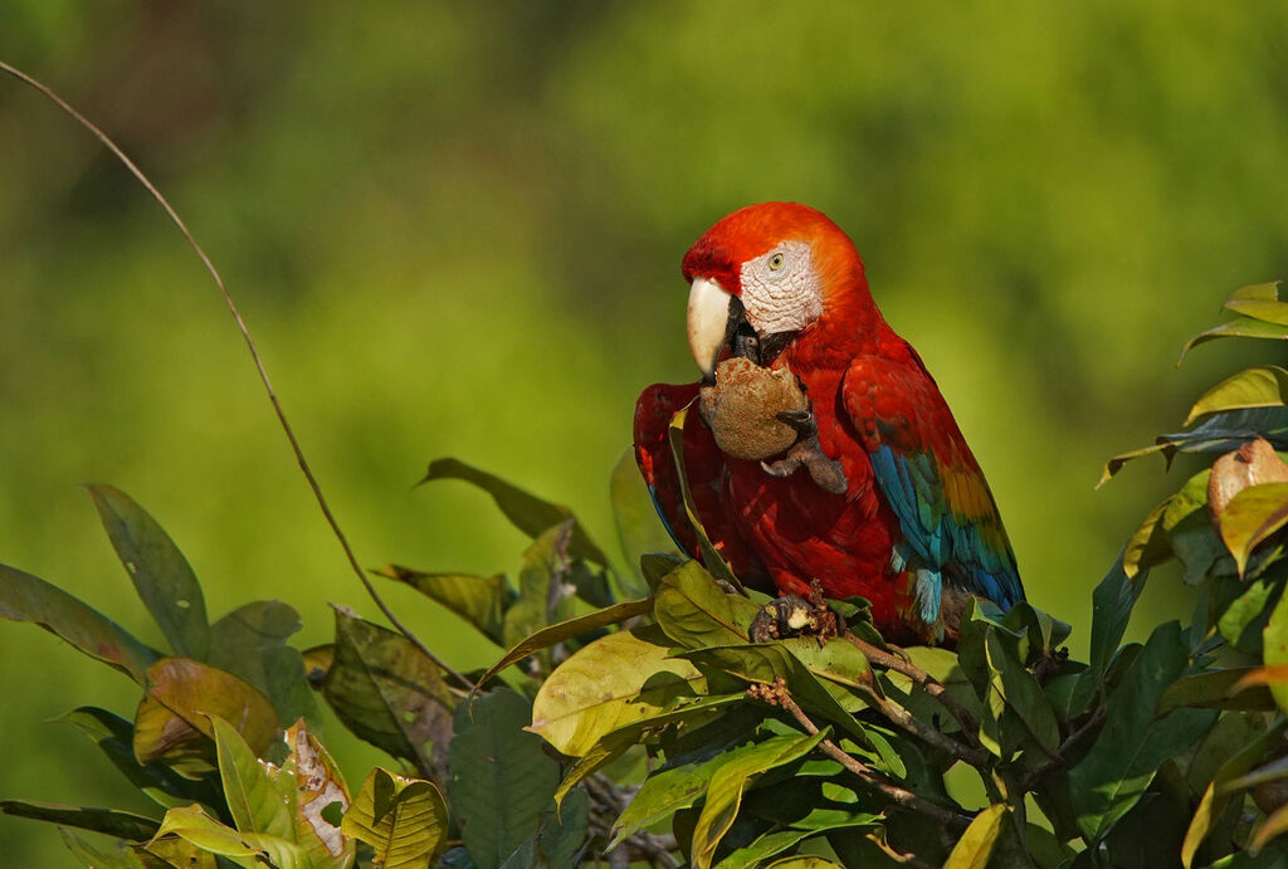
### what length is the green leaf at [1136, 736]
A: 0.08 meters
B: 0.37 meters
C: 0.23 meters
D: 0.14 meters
D

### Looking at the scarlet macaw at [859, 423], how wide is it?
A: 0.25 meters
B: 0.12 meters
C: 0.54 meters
A

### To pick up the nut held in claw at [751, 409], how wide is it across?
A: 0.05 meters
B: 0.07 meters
B

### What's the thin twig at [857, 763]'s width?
0.01 meters

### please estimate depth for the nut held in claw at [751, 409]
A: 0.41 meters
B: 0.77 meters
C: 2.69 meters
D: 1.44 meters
D

